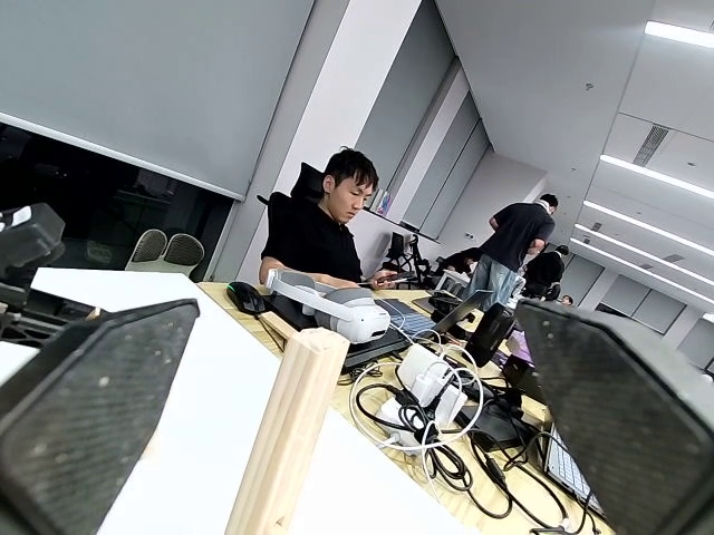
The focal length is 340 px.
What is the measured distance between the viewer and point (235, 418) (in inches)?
16.05

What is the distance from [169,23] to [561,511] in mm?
1781

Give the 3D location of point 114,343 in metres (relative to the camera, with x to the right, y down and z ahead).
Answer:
(-0.045, 0.010, 0.062)

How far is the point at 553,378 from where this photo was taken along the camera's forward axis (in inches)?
3.03

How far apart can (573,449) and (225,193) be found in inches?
71.14

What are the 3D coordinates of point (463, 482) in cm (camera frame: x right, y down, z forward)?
(15.3, 28.1, 48.9)

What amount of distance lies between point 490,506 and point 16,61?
1641 millimetres

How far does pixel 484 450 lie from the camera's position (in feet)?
2.065

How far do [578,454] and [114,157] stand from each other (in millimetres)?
1633

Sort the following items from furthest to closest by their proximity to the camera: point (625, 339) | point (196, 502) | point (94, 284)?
point (94, 284), point (196, 502), point (625, 339)

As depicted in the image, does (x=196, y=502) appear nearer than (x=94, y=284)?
Yes

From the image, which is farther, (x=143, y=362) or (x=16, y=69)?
(x=16, y=69)

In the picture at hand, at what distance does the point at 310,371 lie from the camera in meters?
0.154

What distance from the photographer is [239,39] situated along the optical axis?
1388 millimetres

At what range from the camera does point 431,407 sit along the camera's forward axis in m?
0.574

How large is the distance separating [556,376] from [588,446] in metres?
0.015

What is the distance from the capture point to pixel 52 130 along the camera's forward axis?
3.673 feet

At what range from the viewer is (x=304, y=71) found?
1540mm

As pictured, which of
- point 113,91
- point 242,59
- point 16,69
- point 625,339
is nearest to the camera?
point 625,339

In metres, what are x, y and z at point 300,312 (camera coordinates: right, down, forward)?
(-0.123, 0.056, 0.738)

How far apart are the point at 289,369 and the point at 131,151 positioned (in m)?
1.551

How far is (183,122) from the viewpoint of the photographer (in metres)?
1.399

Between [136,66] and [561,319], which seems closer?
[561,319]
